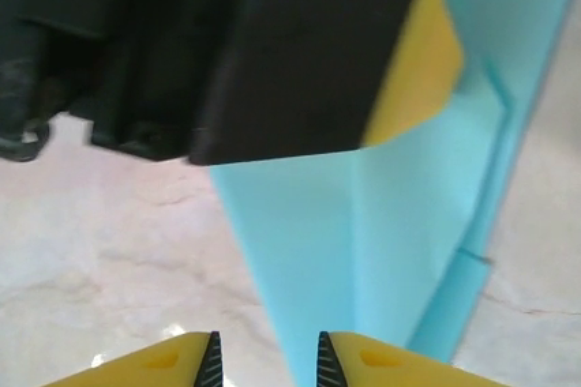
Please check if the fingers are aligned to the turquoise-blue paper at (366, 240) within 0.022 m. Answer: no
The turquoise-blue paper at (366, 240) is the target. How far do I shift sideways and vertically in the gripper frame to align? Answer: right: 0.031 m; down: 0.025 m
